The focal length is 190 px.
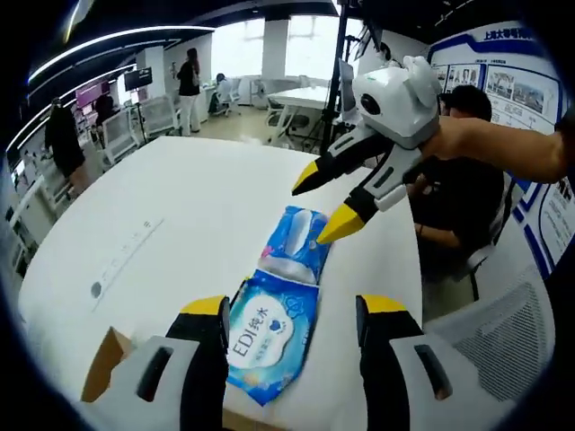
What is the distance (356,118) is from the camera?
2.224 ft

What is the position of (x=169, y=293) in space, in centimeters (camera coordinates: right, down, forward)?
(-21.1, 13.4, 25.0)

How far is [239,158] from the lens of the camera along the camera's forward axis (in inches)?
23.13

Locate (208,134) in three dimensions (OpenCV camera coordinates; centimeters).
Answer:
(-151.1, -140.8, 291.4)

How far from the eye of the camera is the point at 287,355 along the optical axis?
0.18m

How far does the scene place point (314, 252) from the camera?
280 millimetres

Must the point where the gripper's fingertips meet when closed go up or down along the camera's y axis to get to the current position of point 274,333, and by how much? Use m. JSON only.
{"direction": "down", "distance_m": 0.099}

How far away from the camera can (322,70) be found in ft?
11.56

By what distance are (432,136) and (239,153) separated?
23.02 inches

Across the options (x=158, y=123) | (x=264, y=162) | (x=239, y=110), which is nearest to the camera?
(x=264, y=162)

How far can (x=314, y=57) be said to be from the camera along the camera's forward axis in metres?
3.34

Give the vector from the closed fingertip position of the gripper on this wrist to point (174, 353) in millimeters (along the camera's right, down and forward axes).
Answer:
(-44, 4, -76)

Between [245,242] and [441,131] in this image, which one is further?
[245,242]

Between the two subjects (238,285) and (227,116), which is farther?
(227,116)

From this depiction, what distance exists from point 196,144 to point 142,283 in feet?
2.03

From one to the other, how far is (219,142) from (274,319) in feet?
2.29

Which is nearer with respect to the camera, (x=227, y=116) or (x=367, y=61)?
(x=367, y=61)

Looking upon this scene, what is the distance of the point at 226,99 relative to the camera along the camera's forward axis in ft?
11.09

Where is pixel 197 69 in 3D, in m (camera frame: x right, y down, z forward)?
(-1.539, -2.287, 2.062)

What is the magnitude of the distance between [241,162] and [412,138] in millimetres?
522

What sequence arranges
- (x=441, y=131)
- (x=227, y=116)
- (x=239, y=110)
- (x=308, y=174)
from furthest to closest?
1. (x=239, y=110)
2. (x=227, y=116)
3. (x=308, y=174)
4. (x=441, y=131)

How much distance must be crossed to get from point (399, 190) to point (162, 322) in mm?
362

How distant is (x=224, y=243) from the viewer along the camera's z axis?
0.34 metres

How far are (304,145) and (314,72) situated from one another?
2834 millimetres

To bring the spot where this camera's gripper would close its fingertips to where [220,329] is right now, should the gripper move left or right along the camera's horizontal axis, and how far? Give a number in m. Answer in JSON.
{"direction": "left", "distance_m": 0.033}

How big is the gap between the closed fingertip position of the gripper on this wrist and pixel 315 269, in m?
0.16

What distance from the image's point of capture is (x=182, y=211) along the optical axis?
15.51 inches
